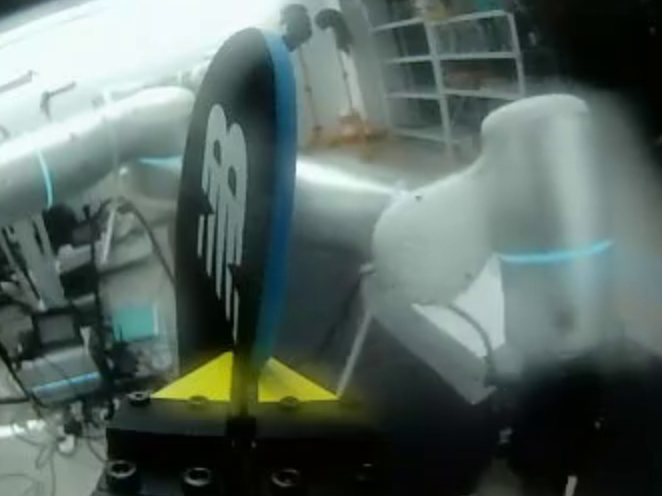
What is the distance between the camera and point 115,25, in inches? Point 115,25 sits about 139 in away.
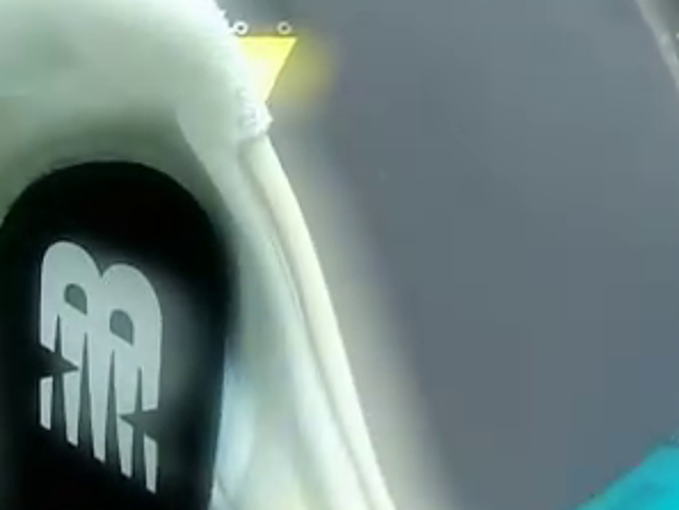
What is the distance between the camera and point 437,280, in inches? Point 437,280 sits about 7 in away.
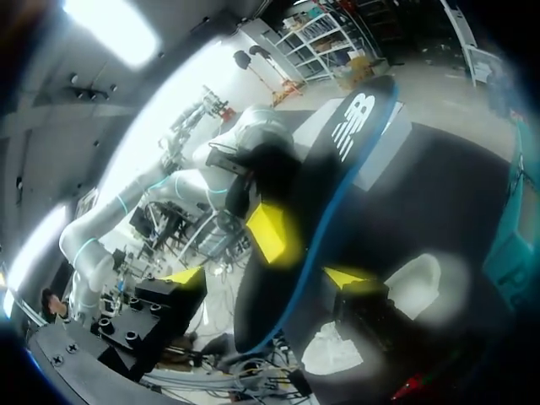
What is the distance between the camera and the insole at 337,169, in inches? The insole at 337,169 sits about 4 in away.
